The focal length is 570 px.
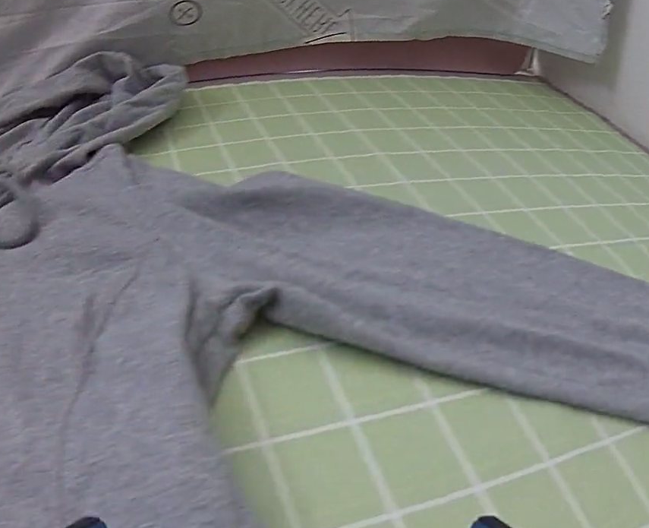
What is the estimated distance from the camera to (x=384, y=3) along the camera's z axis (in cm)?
57.9

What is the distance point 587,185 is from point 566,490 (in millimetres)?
312

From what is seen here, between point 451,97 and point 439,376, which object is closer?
point 439,376

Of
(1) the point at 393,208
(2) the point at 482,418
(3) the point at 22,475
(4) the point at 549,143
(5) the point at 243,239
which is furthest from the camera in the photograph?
(4) the point at 549,143

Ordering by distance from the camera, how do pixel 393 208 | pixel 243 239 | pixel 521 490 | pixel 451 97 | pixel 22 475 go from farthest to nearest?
pixel 451 97, pixel 393 208, pixel 243 239, pixel 521 490, pixel 22 475

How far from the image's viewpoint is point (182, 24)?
0.52 meters

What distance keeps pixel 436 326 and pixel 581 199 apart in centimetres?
22.8

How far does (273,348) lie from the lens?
0.27m

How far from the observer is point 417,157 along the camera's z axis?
1.475 feet

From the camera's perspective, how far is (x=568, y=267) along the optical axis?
13.51 inches

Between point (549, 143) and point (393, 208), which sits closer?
point (393, 208)

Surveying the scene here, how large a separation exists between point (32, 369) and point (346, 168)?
269 millimetres

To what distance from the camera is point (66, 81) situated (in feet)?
1.58

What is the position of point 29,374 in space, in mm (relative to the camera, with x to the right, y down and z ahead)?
(-135, 46, 231)

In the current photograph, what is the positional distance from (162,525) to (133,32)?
0.48m

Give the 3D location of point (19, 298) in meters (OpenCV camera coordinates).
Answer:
(-0.164, 0.012, 0.275)

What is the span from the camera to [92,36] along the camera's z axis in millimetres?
492

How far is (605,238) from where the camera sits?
384mm

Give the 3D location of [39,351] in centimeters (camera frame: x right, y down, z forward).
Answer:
(-13.6, 3.7, 24.4)

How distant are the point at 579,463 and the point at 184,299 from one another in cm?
19.8

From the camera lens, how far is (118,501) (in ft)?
0.58

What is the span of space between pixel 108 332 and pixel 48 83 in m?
0.36

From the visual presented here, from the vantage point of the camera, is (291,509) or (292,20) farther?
(292,20)
